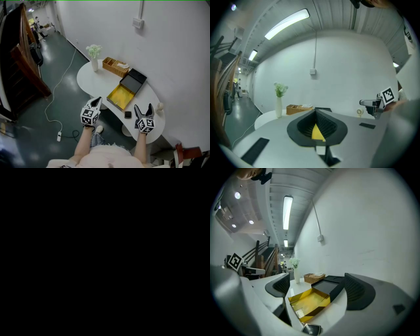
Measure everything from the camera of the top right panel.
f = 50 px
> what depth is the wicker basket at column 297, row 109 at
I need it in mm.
Approximately 494 mm.
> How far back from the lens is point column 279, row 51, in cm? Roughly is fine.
I'd estimate 124 cm.
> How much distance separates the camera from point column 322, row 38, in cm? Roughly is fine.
83 cm.
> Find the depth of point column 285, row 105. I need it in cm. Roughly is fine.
Approximately 83 cm.
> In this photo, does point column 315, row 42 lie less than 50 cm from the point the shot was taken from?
No
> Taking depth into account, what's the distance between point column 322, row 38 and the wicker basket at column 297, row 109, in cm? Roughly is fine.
Somewhere around 134 cm.
